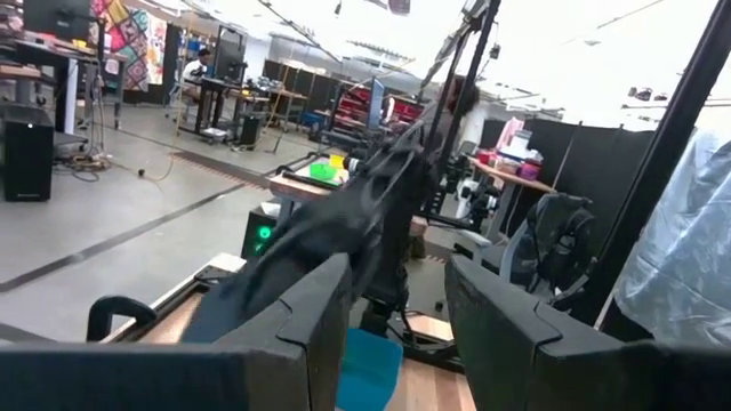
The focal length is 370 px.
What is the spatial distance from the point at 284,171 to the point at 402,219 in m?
1.442

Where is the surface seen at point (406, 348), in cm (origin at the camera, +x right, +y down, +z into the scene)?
(7.5, 27.6, 72.6)

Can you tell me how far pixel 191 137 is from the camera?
18.105ft

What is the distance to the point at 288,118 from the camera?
565.1cm

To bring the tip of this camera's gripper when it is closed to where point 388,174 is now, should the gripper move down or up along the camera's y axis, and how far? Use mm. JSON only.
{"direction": "up", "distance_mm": 55}

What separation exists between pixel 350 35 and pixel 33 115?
3752 millimetres

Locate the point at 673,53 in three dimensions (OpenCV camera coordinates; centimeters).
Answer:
(303.0, -154.2, 363.0)

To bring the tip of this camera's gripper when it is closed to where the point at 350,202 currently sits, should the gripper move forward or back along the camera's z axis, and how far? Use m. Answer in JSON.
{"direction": "forward", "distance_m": 0.217}

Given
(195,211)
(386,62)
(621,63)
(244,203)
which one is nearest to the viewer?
(195,211)

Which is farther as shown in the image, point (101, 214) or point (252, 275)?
point (101, 214)

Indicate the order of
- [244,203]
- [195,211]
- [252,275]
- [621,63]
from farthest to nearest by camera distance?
[621,63]
[244,203]
[195,211]
[252,275]

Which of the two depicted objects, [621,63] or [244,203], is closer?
[244,203]

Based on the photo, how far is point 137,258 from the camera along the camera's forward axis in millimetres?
2337

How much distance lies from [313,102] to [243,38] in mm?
1326

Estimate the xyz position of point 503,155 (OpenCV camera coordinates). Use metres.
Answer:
(1.491, -0.581, 4.069)

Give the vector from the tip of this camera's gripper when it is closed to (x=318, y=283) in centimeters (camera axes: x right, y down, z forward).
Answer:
(-2.1, -0.2, -2.7)

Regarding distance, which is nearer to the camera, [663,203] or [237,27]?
[663,203]

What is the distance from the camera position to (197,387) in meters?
0.035

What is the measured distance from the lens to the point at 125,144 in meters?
4.459

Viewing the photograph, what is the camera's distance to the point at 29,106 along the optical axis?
9.610ft

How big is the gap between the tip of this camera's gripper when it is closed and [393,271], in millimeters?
549

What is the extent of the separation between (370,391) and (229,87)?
5.529 meters

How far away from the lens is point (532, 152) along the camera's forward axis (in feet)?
12.940

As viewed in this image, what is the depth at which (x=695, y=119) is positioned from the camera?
0.570m

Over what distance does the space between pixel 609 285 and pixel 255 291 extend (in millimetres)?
662

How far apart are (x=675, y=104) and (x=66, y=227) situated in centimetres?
312.0

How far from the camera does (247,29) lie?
5.415m
